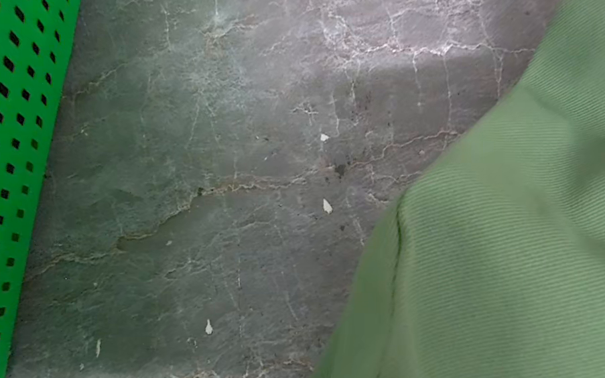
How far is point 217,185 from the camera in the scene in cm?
16.9

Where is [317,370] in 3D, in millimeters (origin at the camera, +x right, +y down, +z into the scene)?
(6, 58, 149)

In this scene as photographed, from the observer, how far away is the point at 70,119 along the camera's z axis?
7.12 inches

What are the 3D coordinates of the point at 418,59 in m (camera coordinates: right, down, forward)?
(0.044, -0.045, 0.172)

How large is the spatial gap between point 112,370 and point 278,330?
59 mm

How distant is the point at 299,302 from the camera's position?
156mm

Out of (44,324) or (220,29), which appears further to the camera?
(220,29)

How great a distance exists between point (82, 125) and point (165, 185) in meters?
0.040

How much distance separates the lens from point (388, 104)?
6.66 inches

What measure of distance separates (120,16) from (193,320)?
11.6 centimetres

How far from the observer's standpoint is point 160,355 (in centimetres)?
15.6

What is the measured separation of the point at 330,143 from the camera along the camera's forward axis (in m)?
0.168

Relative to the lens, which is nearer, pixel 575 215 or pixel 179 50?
pixel 575 215

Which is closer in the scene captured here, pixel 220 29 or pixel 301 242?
pixel 301 242

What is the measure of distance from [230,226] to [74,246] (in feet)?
0.189

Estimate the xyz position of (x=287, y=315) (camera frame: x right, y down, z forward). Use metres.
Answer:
(-0.005, 0.042, 0.155)

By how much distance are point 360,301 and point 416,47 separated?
92mm

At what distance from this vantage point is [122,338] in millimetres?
159

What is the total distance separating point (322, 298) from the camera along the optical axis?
15.5cm

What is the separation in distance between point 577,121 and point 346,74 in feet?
0.280

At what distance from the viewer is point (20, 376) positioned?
160 millimetres
